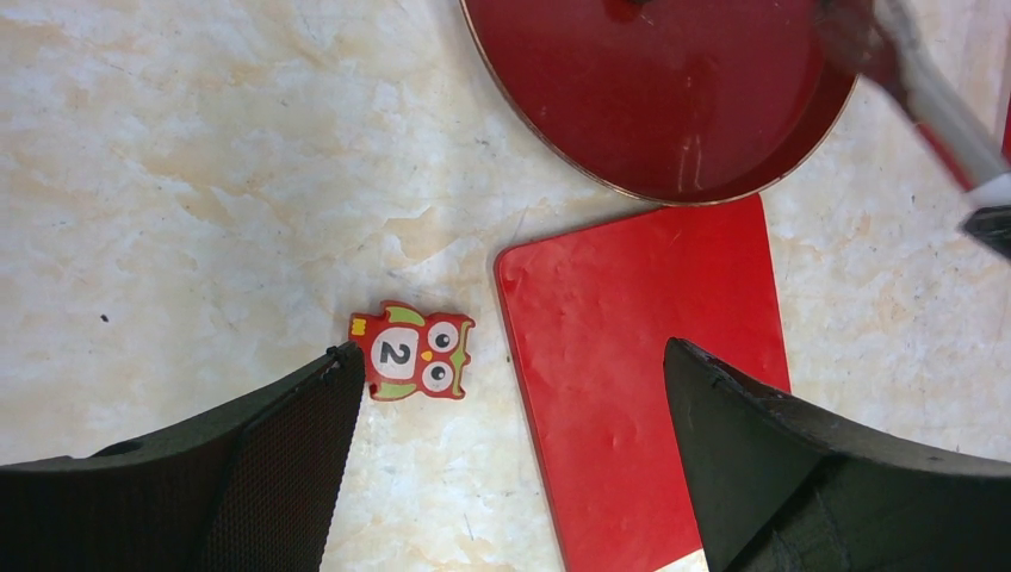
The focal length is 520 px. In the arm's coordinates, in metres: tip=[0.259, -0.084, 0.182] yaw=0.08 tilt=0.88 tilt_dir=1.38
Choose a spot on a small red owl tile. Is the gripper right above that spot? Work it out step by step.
Small red owl tile: at (411, 344)
Where the gripper would land: (427, 309)
Error right in the image ≈ -0.012 m
Error up in the image ≈ -0.019 m
Image right, in the arm's axes = (cos(yaw), sin(yaw)) = (cos(0.08), sin(0.08)) = (0.997, 0.080)
Image up, in the arm's axes = (-sin(yaw), cos(yaw)) = (-0.080, 0.997)
Move = error right * image right + error up * image up = -0.012 * (0.997, 0.080) + (-0.019) * (-0.080, 0.997) = (-0.010, -0.020) m
New position = tip + move = (0.259, -0.084) + (-0.010, -0.020) = (0.249, -0.104) m
Length of the move = sqrt((-0.010)^2 + (-0.020)^2) = 0.022 m
Lined up (within 0.02 m)? 0.022 >= 0.02, so no
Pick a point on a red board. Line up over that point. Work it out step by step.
Red board: at (655, 277)
Where the gripper would land: (427, 309)
Error right in the image ≈ 0.151 m
Error up in the image ≈ 0.019 m
Image right, in the arm's axes = (cos(yaw), sin(yaw)) = (cos(0.08), sin(0.08)) = (0.997, 0.080)
Image up, in the arm's axes = (-sin(yaw), cos(yaw)) = (-0.080, 0.997)
Move = error right * image right + error up * image up = 0.151 * (0.997, 0.080) + 0.019 * (-0.080, 0.997) = (0.149, 0.031) m
New position = tip + move = (0.259, -0.084) + (0.149, 0.031) = (0.408, -0.053) m
Length of the move = sqrt(0.149^2 + 0.031^2) = 0.152 m
Already lined up (within 0.02 m)? 0.152 >= 0.02, so no
